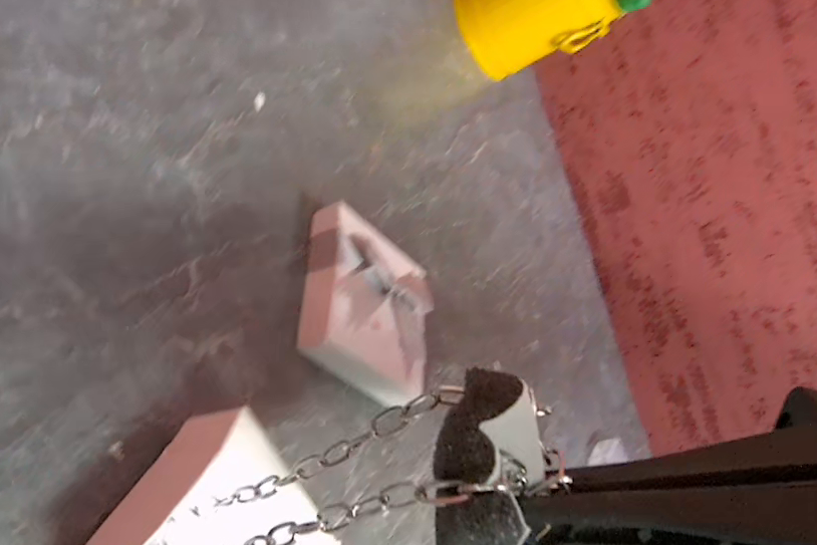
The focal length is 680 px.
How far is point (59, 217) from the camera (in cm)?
23.5
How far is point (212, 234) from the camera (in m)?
0.290
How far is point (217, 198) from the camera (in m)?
0.299
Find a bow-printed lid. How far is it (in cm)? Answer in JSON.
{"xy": [365, 312], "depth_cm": 32.5}
